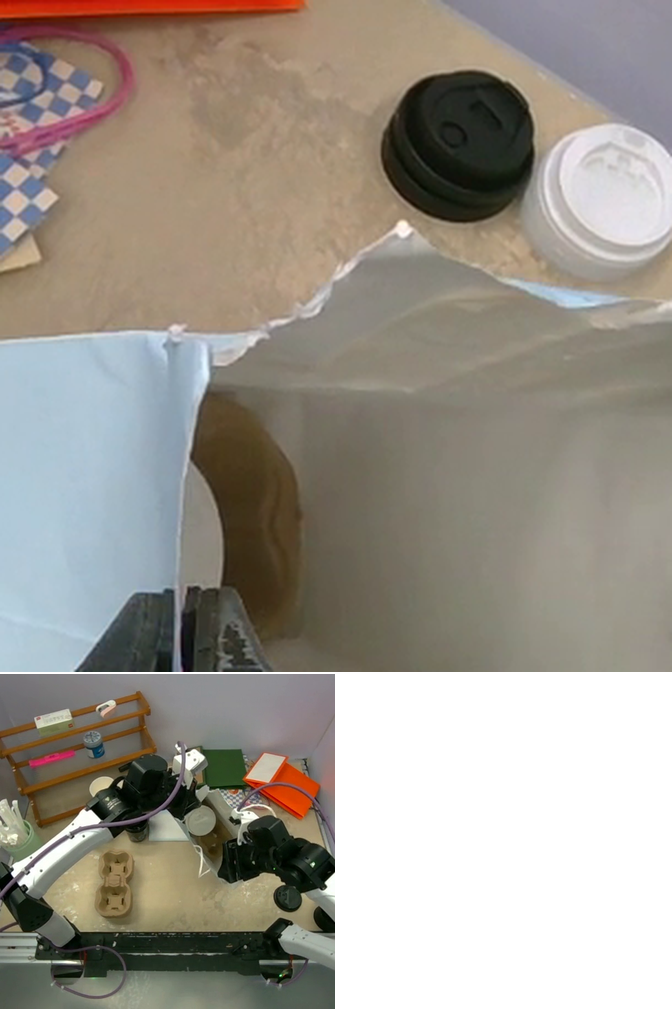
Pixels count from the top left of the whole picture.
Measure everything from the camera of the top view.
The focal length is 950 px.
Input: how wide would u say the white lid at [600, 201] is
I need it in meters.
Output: Maybe 0.094 m.
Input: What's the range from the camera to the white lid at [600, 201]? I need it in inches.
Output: Approximately 21.4 in.
